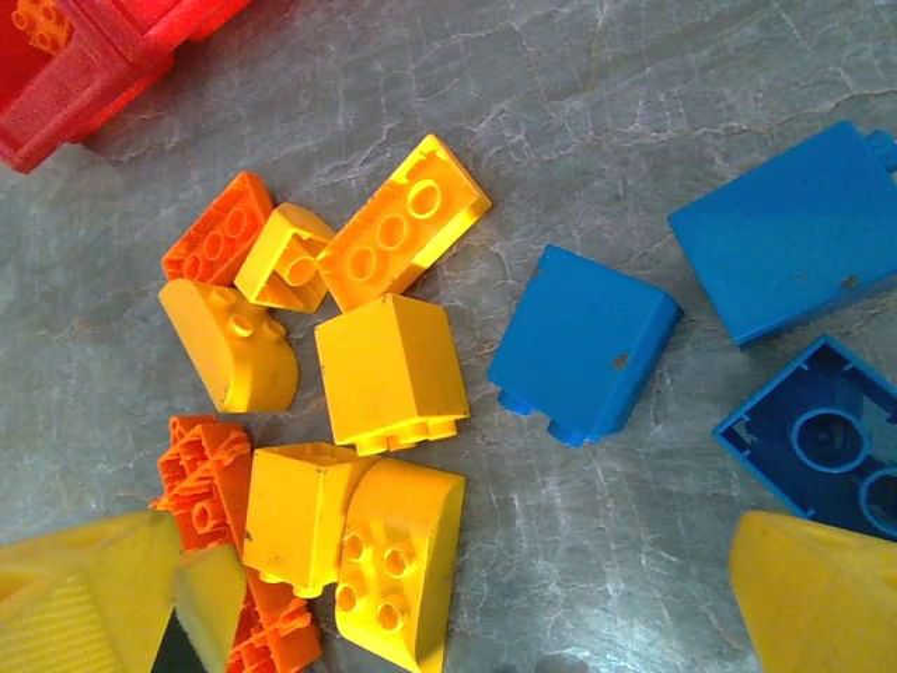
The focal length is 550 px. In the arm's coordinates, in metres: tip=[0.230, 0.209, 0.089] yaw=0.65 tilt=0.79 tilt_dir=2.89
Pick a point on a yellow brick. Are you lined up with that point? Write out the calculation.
Yellow brick: pixel (303, 483)
Where the gripper would land, going straight down: (595, 485)
Error right in the image ≈ -0.083 m
Error up in the image ≈ -0.001 m
Image right, in the arm's axes = (cos(yaw), sin(yaw)) = (cos(0.65), sin(0.65)) = (0.796, 0.605)
Image up, in the arm's axes = (-sin(yaw), cos(yaw)) = (-0.605, 0.796)
Move = error right × image right + error up × image up = -0.083 × (0.796, 0.605) + (-0.001) × (-0.605, 0.796) = (-0.065, -0.051) m
Goal = tip + move = (0.230, 0.209) + (-0.065, -0.051) = (0.165, 0.158) m
Distance to move = √((-0.065)² + (-0.051)²) = 0.083 m
Lined up (within 0.02 m)? 0.083 ≥ 0.02, so no
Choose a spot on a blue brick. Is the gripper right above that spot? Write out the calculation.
Blue brick: pixel (590, 328)
Where the gripper would land, going straight down: (595, 485)
Error right in the image ≈ 0.011 m
Error up in the image ≈ 0.041 m
Image right, in the arm's axes = (cos(yaw), sin(yaw)) = (cos(0.65), sin(0.65)) = (0.796, 0.605)
Image up, in the arm's axes = (-sin(yaw), cos(yaw)) = (-0.605, 0.796)
Move = error right × image right + error up × image up = 0.011 × (0.796, 0.605) + 0.041 × (-0.605, 0.796) = (-0.016, 0.039) m
Goal = tip + move = (0.230, 0.209) + (-0.016, 0.039) = (0.214, 0.248) m
Distance to move = √((-0.016)² + 0.039²) = 0.042 m
Lined up (within 0.02 m)? 0.042 ≥ 0.02, so no
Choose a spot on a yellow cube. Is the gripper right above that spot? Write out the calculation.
Yellow cube: pixel (390, 370)
Where the gripper would land, going straight down: (595, 485)
Error right in the image ≈ -0.049 m
Error up in the image ≈ 0.033 m
Image right, in the arm's axes = (cos(yaw), sin(yaw)) = (cos(0.65), sin(0.65)) = (0.796, 0.605)
Image up, in the arm's axes = (-sin(yaw), cos(yaw)) = (-0.605, 0.796)
Move = error right × image right + error up × image up = -0.049 × (0.796, 0.605) + 0.033 × (-0.605, 0.796) = (-0.059, -0.003) m
Goal = tip + move = (0.230, 0.209) + (-0.059, -0.003) = (0.171, 0.206) m
Distance to move = √((-0.059)² + (-0.003)²) = 0.059 m
Lined up (within 0.02 m)? 0.059 ≥ 0.02, so no
